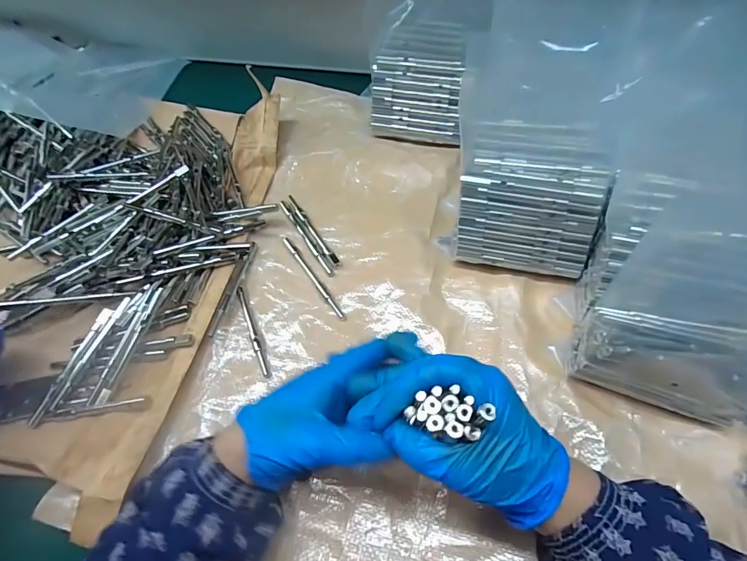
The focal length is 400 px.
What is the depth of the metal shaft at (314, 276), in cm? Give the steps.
Edges: (283, 236), (344, 320)
True span ≈ 10.4 cm
Span in pixels = √((344 − 283)² + (320 − 236)²) = 104 px
Depth = focal length × true span / span in pixels = 400 × 10.4 / 104 = 40.0 cm
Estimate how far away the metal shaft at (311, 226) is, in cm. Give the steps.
Edges: (288, 196), (338, 265)
True span ≈ 9.1 cm
Span in pixels = √((338 − 288)² + (265 − 196)²) = 85 px
Depth = focal length × true span / span in pixels = 400 × 9.1 / 85 = 42.8 cm
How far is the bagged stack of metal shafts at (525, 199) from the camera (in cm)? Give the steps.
Edges: (534, 124), (534, 273)
True span ≈ 14.0 cm
Span in pixels = 273 − 124 = 149 px
Depth = focal length × true span / span in pixels = 400 × 14.0 / 149 = 37.6 cm
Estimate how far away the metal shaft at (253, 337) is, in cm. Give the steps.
Edges: (240, 285), (267, 378)
True span ≈ 9.1 cm
Span in pixels = √((267 − 240)² + (378 − 285)²) = 97 px
Depth = focal length × true span / span in pixels = 400 × 9.1 / 97 = 37.5 cm
